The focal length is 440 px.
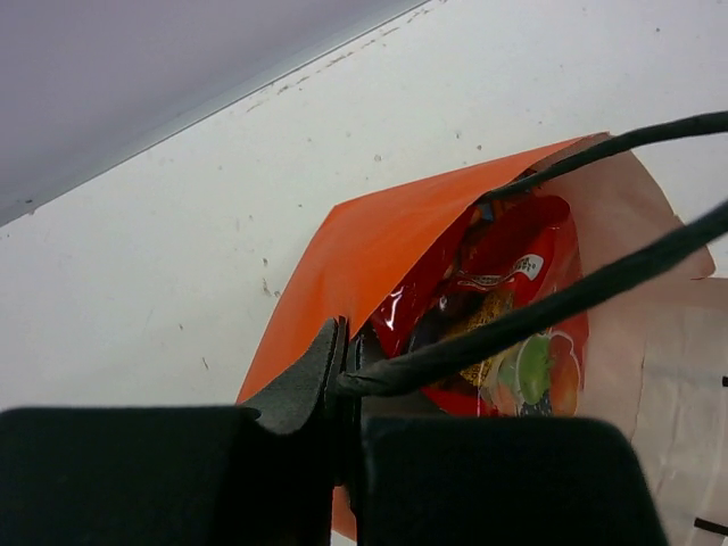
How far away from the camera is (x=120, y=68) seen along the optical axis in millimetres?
472

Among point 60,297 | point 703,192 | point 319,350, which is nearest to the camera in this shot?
point 319,350

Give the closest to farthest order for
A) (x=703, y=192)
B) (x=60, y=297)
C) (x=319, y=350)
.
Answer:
(x=319, y=350) → (x=703, y=192) → (x=60, y=297)

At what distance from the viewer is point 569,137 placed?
46.3 cm

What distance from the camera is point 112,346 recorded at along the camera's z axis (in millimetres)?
452

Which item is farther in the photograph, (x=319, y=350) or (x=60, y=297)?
(x=60, y=297)

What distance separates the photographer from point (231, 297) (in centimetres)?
45.3

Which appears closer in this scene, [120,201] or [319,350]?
[319,350]

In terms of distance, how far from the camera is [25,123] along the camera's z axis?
47.2 centimetres

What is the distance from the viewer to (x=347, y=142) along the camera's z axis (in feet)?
1.618

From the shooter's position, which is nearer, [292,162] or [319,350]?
[319,350]

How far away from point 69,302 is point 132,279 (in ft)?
0.238

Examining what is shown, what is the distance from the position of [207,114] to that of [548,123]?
1.295 ft

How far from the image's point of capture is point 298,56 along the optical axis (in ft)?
1.799

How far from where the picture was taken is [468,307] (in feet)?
0.667

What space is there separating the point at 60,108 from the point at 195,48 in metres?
0.159

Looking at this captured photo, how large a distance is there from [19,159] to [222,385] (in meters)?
0.360

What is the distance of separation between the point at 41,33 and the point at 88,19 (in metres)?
0.043

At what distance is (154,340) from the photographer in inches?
17.65

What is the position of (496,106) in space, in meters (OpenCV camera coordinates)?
(0.138, -0.187, 0.485)

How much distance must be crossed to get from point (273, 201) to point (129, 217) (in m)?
0.169

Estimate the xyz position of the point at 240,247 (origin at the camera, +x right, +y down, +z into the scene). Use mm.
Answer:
(-138, -31, 469)

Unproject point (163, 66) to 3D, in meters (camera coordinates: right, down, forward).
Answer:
(-0.234, -0.236, 0.494)
